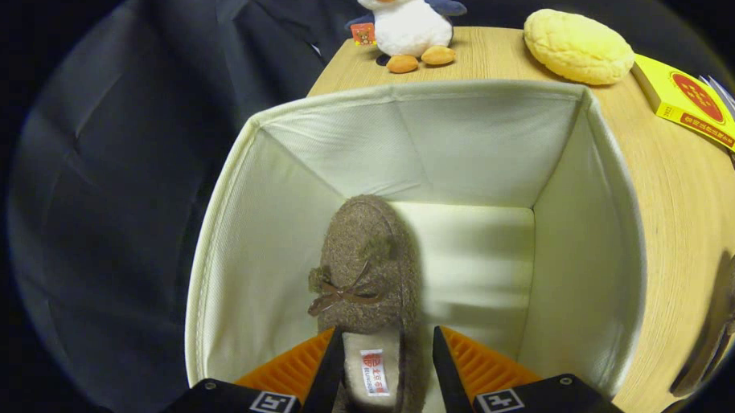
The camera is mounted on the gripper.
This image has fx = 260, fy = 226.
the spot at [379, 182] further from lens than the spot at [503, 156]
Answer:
Yes
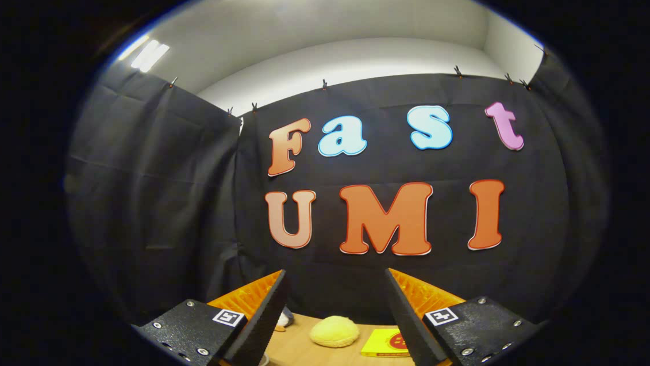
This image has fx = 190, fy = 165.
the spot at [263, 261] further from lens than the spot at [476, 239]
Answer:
Yes
